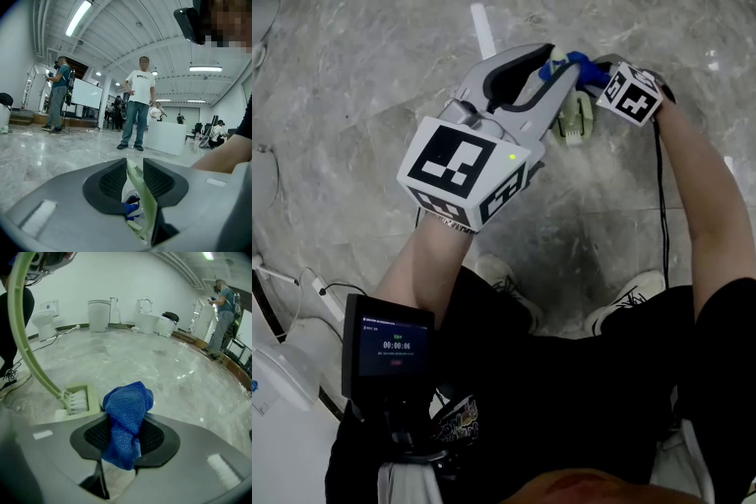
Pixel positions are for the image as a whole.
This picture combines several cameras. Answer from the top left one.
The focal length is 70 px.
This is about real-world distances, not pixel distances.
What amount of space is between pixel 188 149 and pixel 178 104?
4058 mm

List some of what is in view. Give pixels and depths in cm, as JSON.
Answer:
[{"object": "white counter", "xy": [165, 138], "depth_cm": 122.9}]

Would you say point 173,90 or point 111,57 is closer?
point 111,57

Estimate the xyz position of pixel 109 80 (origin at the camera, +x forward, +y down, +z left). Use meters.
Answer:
(3.198, -2.144, 0.827)

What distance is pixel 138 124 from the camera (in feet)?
4.223

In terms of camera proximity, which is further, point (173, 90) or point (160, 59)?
point (173, 90)

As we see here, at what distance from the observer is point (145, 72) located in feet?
3.799

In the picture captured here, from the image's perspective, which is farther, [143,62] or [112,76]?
[112,76]

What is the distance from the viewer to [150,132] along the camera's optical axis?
56.16 inches

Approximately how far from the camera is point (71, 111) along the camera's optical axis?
119.43 inches

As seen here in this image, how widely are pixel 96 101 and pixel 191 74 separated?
4.049 m

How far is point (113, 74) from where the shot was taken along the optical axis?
3.278m

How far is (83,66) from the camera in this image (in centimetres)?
258.5

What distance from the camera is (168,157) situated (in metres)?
1.017

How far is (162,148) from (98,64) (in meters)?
3.843

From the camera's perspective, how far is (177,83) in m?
2.928

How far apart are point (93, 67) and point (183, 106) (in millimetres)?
5647

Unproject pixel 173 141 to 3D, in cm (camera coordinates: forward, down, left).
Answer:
(113.4, 29.1, -82.9)
